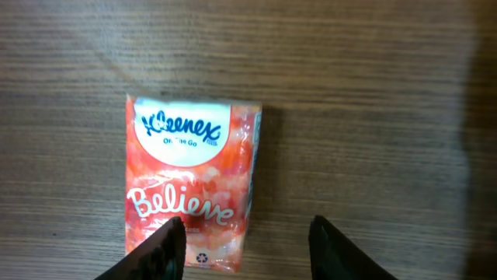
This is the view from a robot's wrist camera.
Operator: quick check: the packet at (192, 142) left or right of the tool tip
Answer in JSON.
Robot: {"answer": "left"}
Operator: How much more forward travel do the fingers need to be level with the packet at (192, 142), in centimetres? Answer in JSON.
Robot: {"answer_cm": 1.6}
